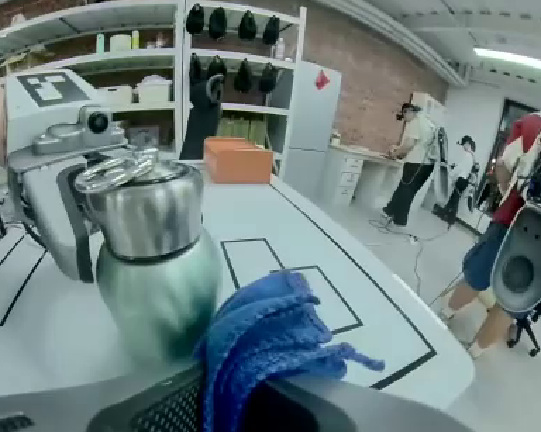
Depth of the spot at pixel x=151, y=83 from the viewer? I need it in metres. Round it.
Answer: ~1.46 metres.
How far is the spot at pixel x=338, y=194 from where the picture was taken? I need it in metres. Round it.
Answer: ~2.87 metres.
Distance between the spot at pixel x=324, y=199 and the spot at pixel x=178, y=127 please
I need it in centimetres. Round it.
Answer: ~205 centimetres.
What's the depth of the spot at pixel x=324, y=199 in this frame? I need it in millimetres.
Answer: ~2964 millimetres.
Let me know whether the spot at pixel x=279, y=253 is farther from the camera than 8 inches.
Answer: Yes.
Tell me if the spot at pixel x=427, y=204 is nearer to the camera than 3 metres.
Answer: No.
